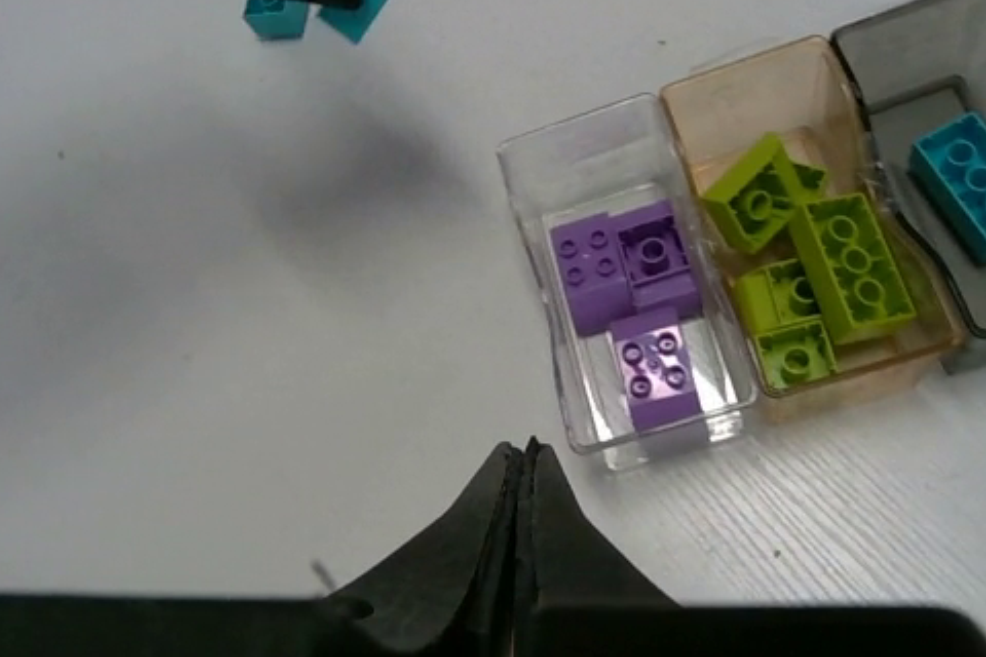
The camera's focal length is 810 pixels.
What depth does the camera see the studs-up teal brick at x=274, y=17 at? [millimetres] approximately 511 mm
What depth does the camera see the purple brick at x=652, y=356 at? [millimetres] approximately 363 mm
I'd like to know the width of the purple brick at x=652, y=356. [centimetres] approximately 3 cm
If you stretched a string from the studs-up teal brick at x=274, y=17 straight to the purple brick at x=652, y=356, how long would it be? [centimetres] approximately 35 cm
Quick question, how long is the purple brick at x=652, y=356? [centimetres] approximately 5 cm
